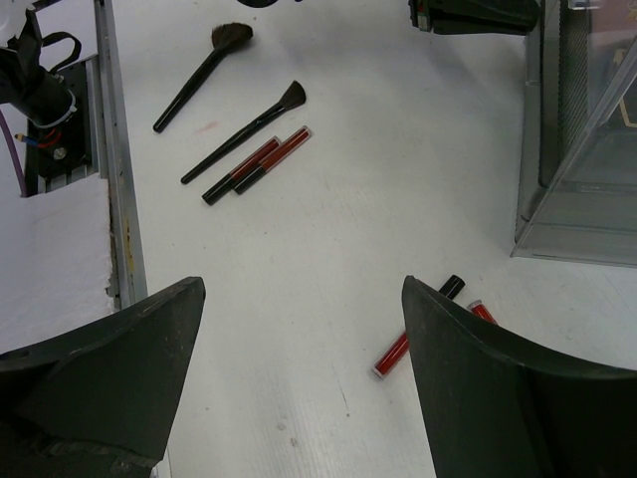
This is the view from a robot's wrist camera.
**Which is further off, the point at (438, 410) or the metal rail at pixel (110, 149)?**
metal rail at pixel (110, 149)

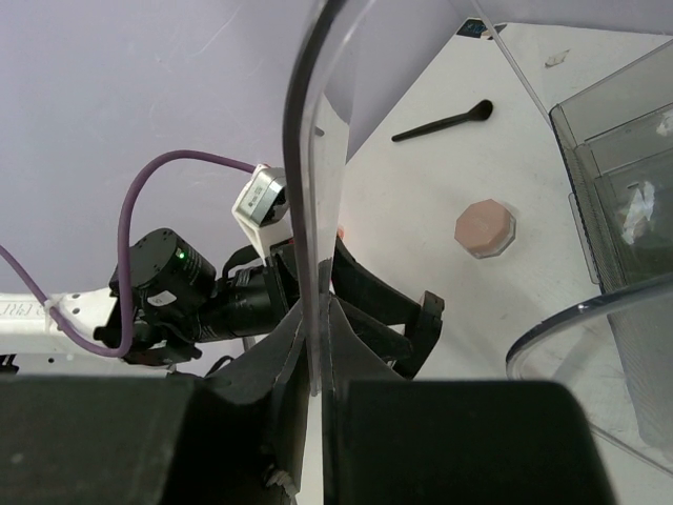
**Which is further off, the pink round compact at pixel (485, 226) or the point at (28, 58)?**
point at (28, 58)

